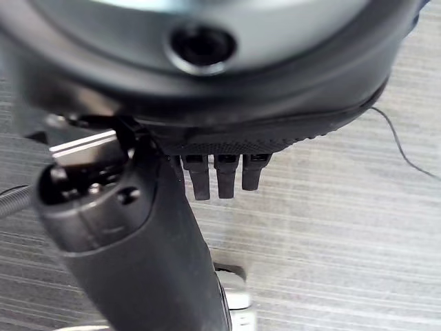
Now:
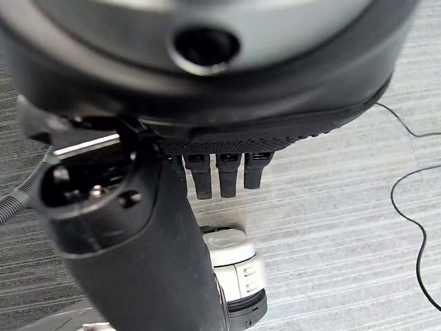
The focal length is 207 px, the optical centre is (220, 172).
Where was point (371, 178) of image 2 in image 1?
[392, 270]
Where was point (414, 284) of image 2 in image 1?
out of view
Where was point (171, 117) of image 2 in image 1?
on the gripper
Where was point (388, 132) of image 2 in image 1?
[423, 226]
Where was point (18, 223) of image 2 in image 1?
hidden
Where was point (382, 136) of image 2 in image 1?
[416, 228]
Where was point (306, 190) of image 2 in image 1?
[319, 260]
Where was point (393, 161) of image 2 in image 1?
[420, 258]
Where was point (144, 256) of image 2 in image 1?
on the gripper
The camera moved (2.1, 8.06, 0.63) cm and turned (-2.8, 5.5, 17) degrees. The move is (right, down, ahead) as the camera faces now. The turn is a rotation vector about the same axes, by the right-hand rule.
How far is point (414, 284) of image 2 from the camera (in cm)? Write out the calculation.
Match in image 1: out of view, so can't triangulate
Depth ≈ 61.1 cm
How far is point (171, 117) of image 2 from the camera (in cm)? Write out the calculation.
Match in image 1: it moves with the camera, so can't triangulate
Depth ≈ 5.4 cm
